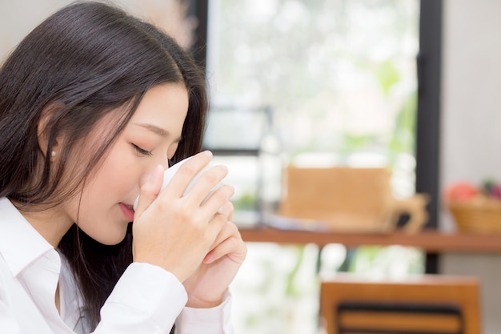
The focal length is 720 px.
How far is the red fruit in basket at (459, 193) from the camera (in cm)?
261.3
